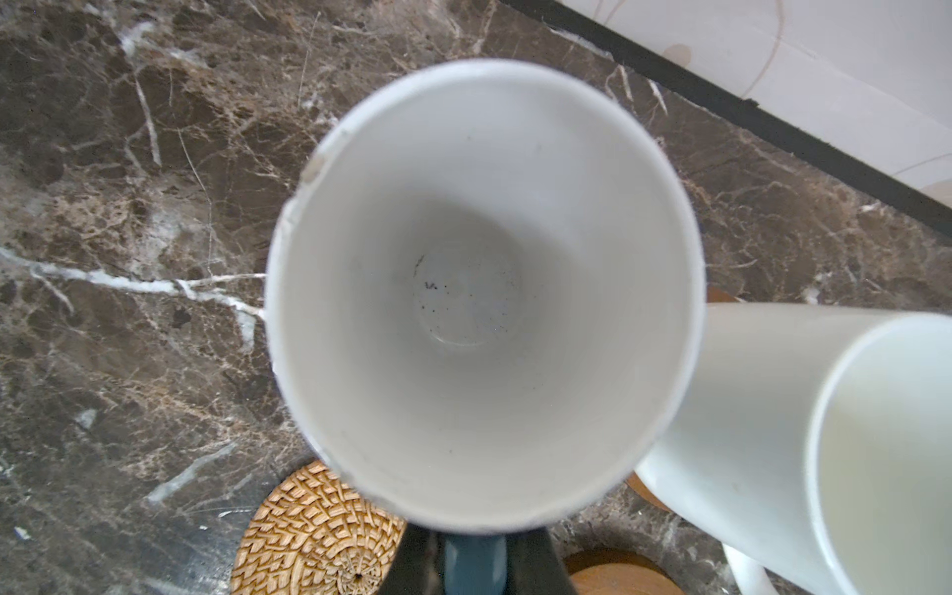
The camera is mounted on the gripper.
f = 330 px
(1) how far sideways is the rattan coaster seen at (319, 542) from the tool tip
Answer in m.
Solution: left: 0.069 meters
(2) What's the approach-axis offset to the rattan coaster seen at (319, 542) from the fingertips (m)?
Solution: 0.030 meters
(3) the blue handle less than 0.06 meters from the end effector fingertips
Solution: yes
